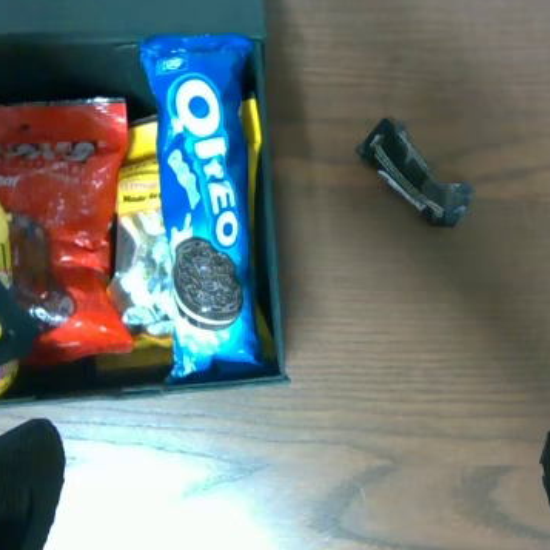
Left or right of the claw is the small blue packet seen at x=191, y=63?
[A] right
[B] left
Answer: [B] left
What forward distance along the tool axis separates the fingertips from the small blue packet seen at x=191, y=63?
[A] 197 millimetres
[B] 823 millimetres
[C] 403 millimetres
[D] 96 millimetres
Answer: [A] 197 millimetres
